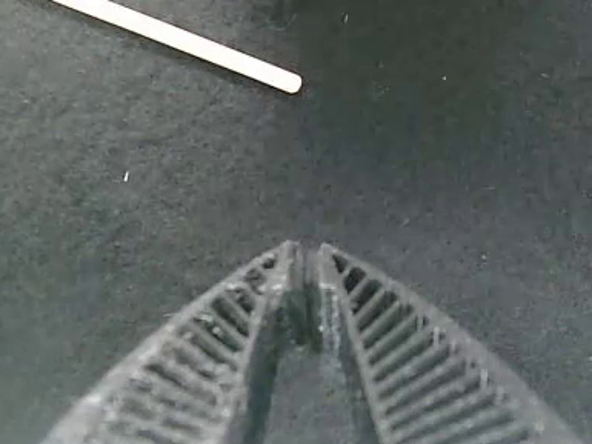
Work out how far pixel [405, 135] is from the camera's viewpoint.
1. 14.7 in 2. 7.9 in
2. 7.9 in
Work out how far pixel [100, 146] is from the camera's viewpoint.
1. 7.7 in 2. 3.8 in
1. 7.7 in
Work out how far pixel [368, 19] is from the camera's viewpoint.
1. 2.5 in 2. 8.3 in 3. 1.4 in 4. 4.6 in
2. 8.3 in
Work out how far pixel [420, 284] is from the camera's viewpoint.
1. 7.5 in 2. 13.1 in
1. 7.5 in
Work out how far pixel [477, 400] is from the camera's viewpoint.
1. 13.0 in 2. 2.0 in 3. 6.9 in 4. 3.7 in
4. 3.7 in
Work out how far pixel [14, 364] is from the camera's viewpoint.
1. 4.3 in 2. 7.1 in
2. 7.1 in
